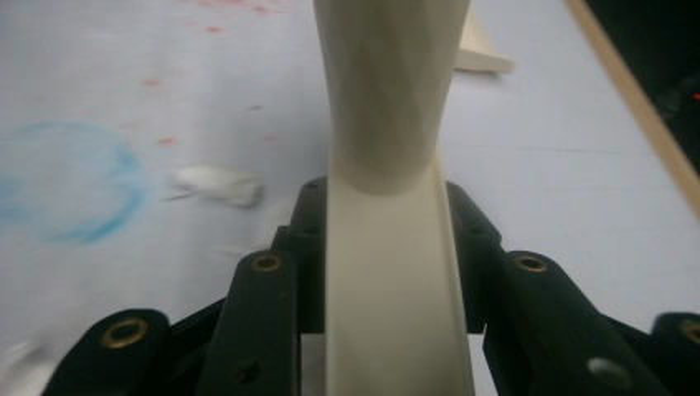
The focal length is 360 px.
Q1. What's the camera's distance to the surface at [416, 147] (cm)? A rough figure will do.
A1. 8cm

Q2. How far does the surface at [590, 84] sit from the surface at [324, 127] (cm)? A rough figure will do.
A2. 26cm

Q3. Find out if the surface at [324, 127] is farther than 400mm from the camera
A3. no

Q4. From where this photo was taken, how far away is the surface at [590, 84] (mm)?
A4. 302mm

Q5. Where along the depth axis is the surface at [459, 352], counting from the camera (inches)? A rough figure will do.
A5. 3in

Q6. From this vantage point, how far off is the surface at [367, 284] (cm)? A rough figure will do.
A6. 8cm

